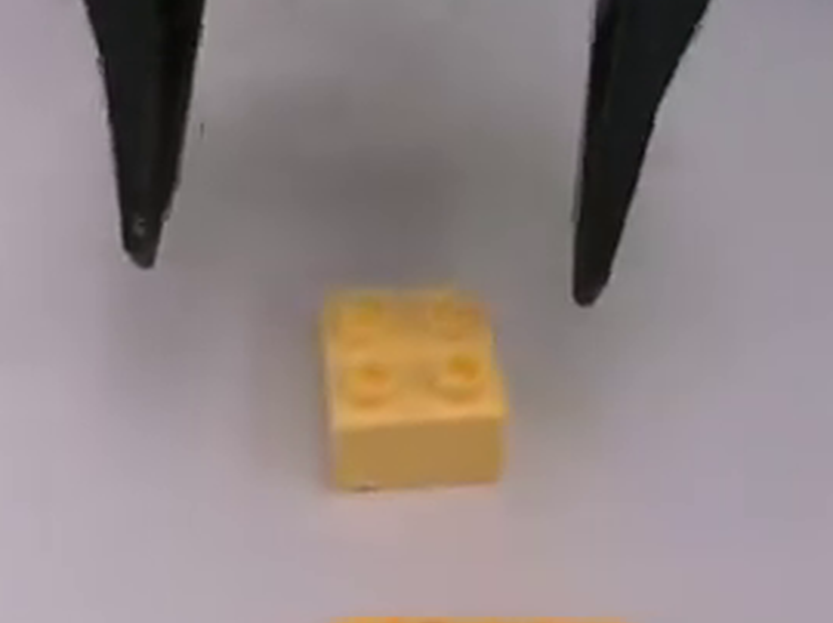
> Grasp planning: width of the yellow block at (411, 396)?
34 millimeters
